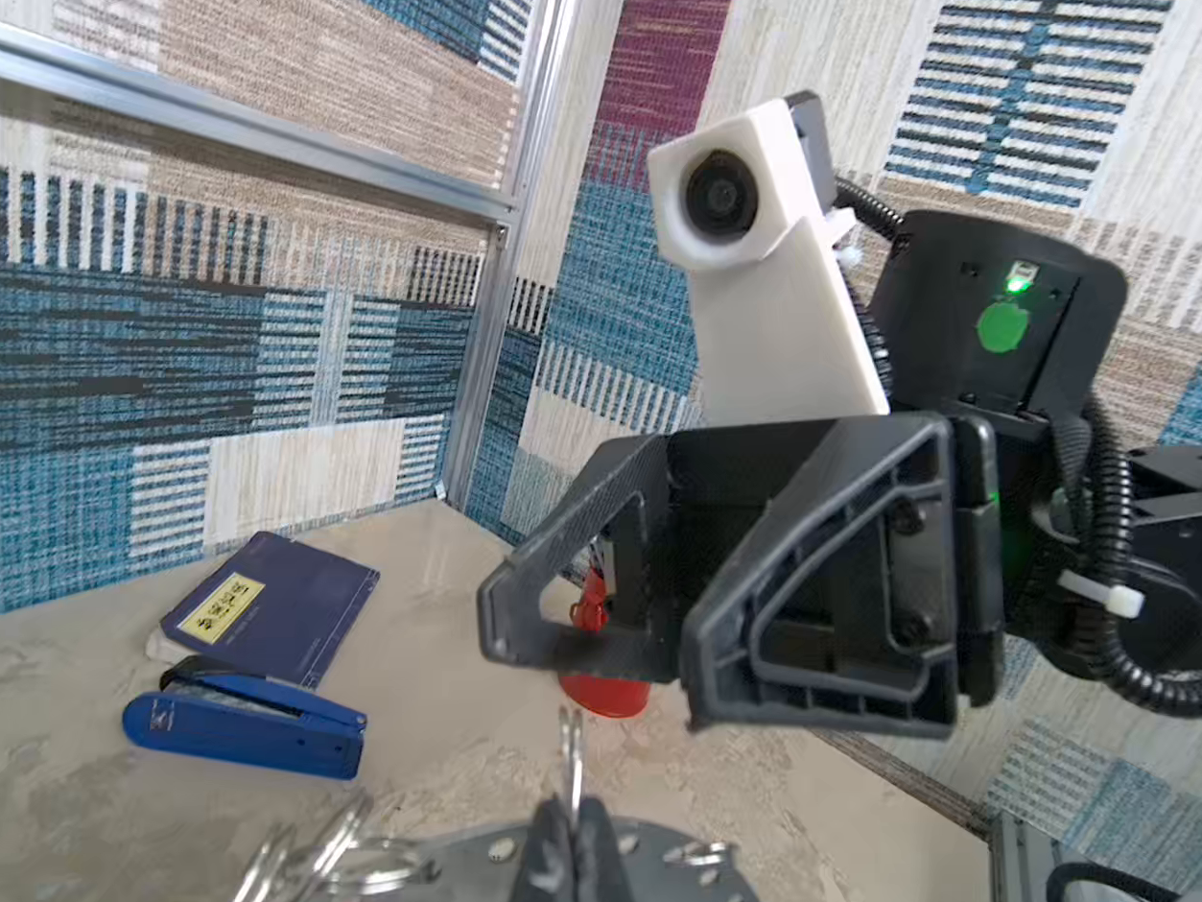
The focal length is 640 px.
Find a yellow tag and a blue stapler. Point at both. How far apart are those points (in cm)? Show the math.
Yellow tag: at (210, 618), depth ≈ 53.6 cm
Blue stapler: at (223, 714), depth ≈ 43.8 cm
Offset across the image ≈ 7.3 cm
Depth offset = 53.6 − 43.8 = 9.8 cm
Distance = √(offset across the image² + depth offset²) = √(7.3² + 9.8²) = 12.2 cm
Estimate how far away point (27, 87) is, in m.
0.43
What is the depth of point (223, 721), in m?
0.44
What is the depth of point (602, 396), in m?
0.82
